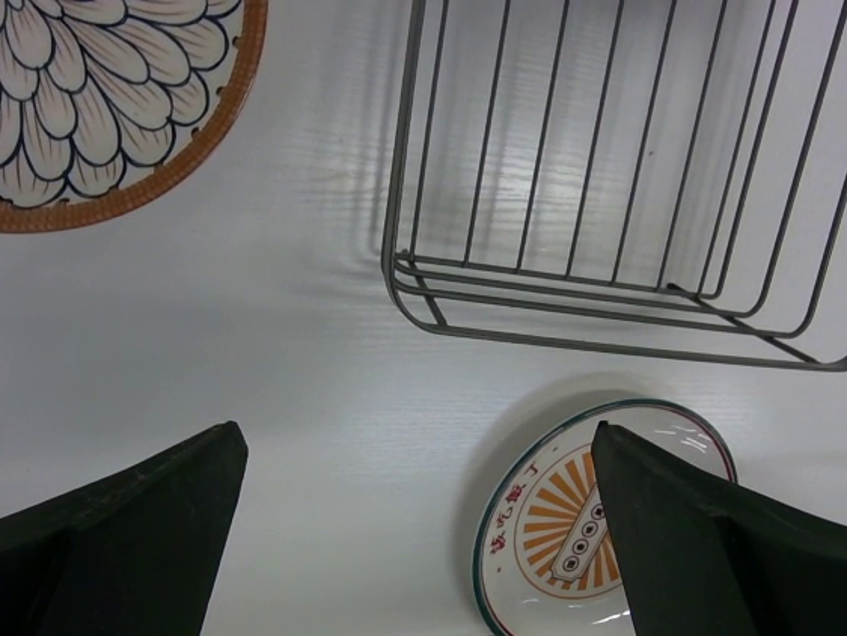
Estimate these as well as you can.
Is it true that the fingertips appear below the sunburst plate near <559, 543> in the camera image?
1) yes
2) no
2
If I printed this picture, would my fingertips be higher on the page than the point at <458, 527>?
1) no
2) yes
2
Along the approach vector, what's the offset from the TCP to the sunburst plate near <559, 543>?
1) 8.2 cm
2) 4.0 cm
1
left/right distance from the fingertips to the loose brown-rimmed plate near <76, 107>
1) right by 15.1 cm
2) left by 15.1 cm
2
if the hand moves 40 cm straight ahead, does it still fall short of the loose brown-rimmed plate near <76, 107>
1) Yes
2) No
2
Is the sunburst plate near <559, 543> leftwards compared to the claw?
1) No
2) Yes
1
